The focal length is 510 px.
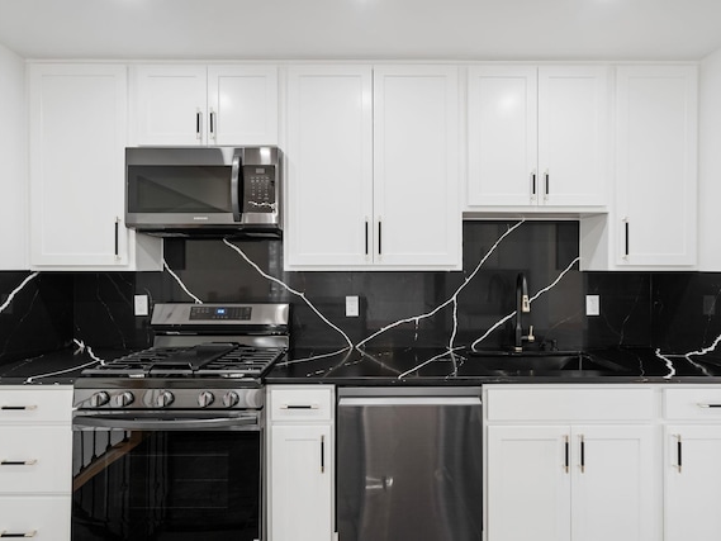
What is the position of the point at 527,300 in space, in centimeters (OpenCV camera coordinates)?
(92, 17, 278)

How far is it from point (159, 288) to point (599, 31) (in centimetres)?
258

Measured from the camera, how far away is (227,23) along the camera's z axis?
7.17ft

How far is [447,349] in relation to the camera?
2864 mm

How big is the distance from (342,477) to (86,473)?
106 centimetres

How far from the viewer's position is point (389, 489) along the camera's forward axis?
2143 mm

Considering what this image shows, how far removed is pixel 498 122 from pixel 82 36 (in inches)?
77.5

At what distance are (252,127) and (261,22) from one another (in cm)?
50

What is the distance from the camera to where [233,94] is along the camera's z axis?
2511mm

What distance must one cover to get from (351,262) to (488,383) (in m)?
0.86

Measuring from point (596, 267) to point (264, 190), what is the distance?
1752 mm

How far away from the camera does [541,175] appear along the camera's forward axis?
250 cm

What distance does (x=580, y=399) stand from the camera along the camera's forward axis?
2181 millimetres

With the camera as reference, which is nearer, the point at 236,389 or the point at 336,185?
the point at 236,389

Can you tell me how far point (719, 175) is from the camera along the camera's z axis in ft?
7.86

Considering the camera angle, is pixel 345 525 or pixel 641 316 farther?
pixel 641 316

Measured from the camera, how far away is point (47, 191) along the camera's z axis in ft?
8.29

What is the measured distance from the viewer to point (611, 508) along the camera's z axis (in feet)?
7.11

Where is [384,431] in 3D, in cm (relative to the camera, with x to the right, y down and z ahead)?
(10, 68, 215)

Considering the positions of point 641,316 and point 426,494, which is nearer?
point 426,494

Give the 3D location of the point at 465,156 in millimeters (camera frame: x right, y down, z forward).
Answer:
(522, -565, 2520)
